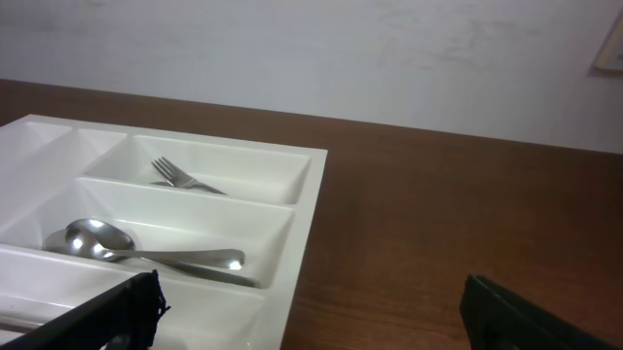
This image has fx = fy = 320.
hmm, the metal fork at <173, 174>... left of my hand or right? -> left
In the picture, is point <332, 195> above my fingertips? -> yes
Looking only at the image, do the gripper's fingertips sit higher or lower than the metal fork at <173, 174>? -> lower
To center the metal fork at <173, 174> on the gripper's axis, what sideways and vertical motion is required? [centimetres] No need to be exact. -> left: 19 centimetres / down: 11 centimetres
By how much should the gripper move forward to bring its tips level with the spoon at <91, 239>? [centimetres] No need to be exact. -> roughly 18 centimetres
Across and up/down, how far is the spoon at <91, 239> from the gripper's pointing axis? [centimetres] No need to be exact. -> left: 21 centimetres / down: 11 centimetres
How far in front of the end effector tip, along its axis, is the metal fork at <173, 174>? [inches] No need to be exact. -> roughly 12 inches
